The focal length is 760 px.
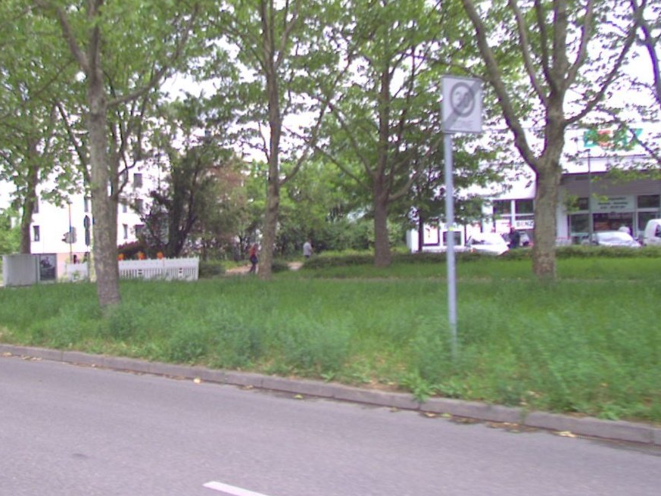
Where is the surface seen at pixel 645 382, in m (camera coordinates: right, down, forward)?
(2.60, 1.09, 6.70)

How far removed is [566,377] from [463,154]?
1137 inches

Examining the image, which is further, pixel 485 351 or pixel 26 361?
pixel 26 361

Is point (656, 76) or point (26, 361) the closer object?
point (26, 361)

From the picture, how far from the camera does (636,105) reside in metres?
26.0

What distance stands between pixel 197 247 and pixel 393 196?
16.2m

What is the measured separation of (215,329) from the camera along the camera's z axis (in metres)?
10.2

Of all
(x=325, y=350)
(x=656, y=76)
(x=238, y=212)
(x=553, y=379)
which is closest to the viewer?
(x=553, y=379)

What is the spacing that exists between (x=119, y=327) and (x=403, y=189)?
21.3 meters

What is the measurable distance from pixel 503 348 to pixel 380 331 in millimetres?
2512

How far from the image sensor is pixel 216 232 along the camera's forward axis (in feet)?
122

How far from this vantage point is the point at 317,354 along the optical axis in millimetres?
8620

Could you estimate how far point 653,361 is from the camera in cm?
743

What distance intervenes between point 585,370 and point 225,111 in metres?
27.0

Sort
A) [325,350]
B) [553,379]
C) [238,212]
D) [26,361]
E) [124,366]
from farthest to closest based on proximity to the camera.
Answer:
1. [238,212]
2. [26,361]
3. [124,366]
4. [325,350]
5. [553,379]

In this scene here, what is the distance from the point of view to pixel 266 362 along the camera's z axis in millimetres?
9027

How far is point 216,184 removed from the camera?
38934 millimetres

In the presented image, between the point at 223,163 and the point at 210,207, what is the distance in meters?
2.16

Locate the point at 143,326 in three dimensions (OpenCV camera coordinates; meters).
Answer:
(-2.71, 1.11, 10.66)

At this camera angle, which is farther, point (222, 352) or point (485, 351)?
point (222, 352)

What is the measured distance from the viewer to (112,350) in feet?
34.5

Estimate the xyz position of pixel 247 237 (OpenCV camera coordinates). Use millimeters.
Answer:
(-5017, -594, 44823)

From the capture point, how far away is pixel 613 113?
26483mm
